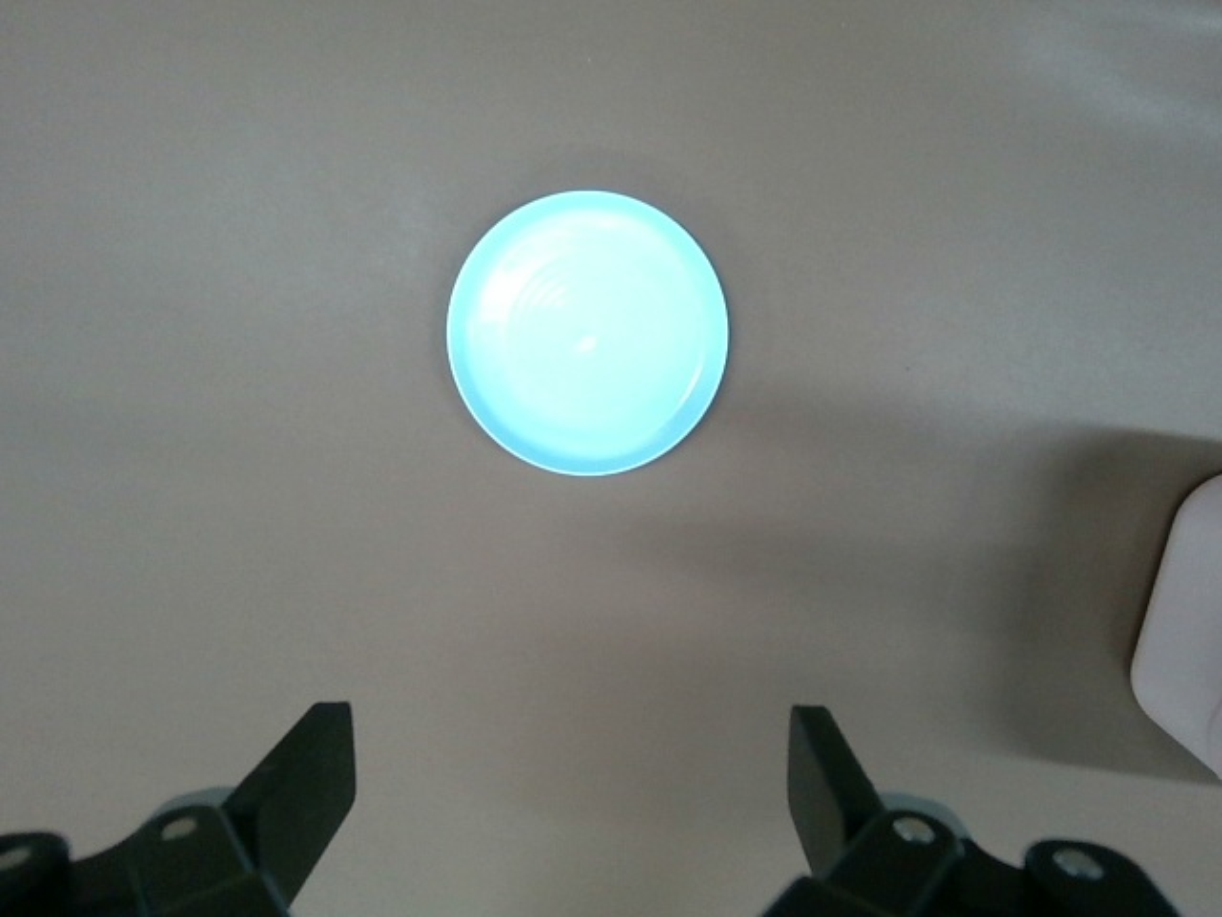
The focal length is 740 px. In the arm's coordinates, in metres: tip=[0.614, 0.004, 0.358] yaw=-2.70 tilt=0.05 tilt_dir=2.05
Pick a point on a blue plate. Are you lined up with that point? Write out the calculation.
Blue plate: pixel (587, 329)
Spot straight below the gripper: (601, 482)
Gap right in the picture ≈ -0.006 m
Gap up in the picture ≈ 0.106 m
Picture right, in the arm's axes = (cos(yaw), sin(yaw)) = (cos(-2.70), sin(-2.70)) = (-0.904, -0.427)
Picture up, in the arm's axes = (-sin(yaw), cos(yaw)) = (0.427, -0.904)
Move = gap right × picture right + gap up × picture up = -0.006 × (-0.904, -0.427) + 0.106 × (0.427, -0.904) = (0.051, -0.093) m
New position = tip + move = (0.614, 0.004) + (0.051, -0.093) = (0.665, -0.089) m
Distance to move = √(0.051² + (-0.093)²) = 0.106 m
Lined up (within 0.02 m)? 0.106 ≥ 0.02, so no
